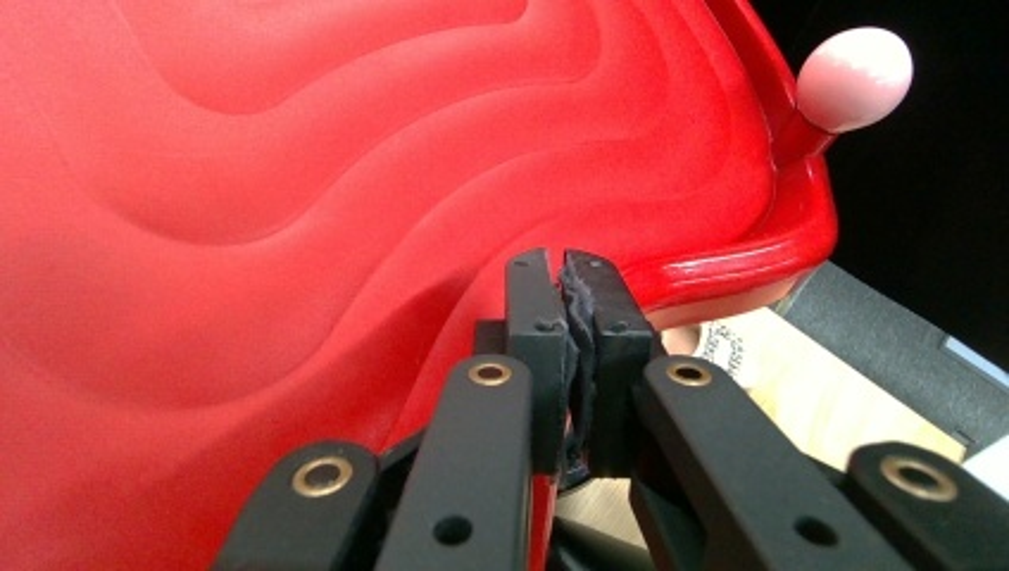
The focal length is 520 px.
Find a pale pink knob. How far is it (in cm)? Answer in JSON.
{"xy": [855, 72], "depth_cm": 16.7}
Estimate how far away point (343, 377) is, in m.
0.095
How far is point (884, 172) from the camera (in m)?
1.103
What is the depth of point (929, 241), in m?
1.157
